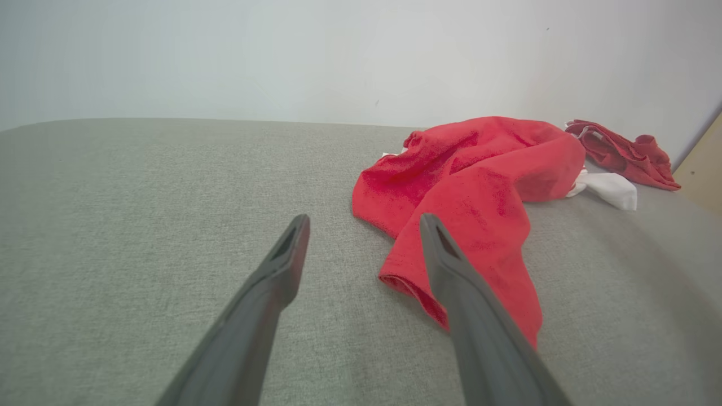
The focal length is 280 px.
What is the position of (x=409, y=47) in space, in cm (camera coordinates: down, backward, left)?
(-35.9, -57.1, -10.1)

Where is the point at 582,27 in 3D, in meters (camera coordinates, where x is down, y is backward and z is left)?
(-0.458, -0.623, -0.536)

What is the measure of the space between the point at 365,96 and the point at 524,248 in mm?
487

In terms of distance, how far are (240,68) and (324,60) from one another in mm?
167

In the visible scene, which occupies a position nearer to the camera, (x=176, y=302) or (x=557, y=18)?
(x=176, y=302)

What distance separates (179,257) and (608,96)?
3.552 ft

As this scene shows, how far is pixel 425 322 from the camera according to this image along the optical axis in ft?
0.62

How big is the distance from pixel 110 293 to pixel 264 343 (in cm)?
16.5

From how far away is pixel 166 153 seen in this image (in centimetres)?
28.8

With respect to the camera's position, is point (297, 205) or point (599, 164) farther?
point (599, 164)

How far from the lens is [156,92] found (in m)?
0.51

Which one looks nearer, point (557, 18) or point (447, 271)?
point (447, 271)

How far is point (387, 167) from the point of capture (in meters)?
0.26

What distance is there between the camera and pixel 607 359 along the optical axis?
0.610ft

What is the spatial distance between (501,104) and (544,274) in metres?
0.61

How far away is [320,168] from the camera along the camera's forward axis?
0.986 feet

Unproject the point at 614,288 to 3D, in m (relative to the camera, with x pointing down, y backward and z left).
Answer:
(0.066, -0.236, -0.229)

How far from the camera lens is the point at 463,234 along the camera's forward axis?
0.689 feet

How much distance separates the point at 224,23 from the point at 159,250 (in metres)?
0.48

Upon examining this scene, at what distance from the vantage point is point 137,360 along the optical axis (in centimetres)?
14.2

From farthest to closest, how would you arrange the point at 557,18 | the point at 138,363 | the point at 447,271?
1. the point at 557,18
2. the point at 138,363
3. the point at 447,271

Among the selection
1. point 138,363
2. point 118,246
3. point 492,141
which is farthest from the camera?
point 492,141

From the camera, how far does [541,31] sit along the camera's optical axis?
0.61 meters
